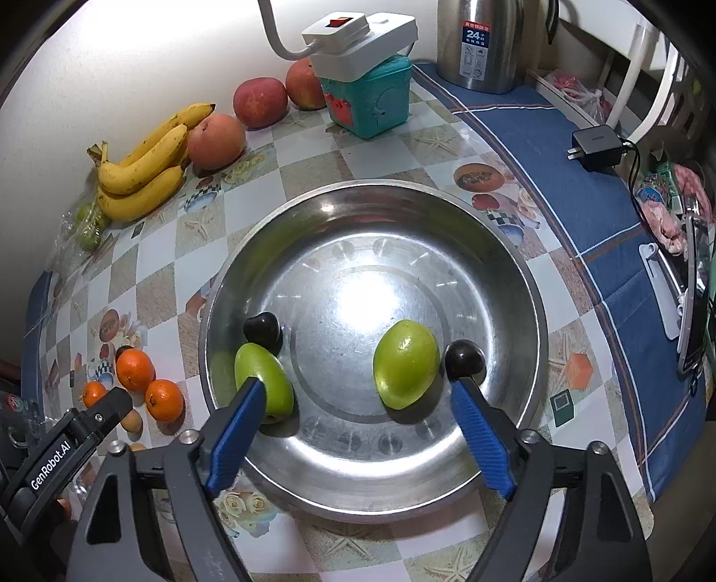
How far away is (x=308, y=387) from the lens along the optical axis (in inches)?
7.34

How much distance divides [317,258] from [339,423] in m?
0.126

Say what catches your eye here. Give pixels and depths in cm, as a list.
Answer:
- steel bowl (533, 323): 14.9 cm

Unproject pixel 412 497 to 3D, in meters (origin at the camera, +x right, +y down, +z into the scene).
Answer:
(0.033, 0.113, 0.133)

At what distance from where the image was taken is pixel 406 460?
16.0cm

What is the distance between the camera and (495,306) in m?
0.178

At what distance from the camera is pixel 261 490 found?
0.542ft

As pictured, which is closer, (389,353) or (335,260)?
(389,353)

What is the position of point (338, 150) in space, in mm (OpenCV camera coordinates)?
(-20, -166, 255)

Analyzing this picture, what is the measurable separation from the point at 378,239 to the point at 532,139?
251 mm

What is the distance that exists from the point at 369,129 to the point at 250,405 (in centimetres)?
27.4

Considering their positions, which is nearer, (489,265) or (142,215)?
(489,265)

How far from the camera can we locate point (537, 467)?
5.2cm

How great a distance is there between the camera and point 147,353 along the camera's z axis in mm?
213

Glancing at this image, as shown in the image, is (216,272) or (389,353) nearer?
(389,353)

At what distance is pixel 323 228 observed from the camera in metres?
0.212

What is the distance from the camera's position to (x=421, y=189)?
18.6 centimetres

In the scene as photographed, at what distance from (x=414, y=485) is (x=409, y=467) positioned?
0.015 meters
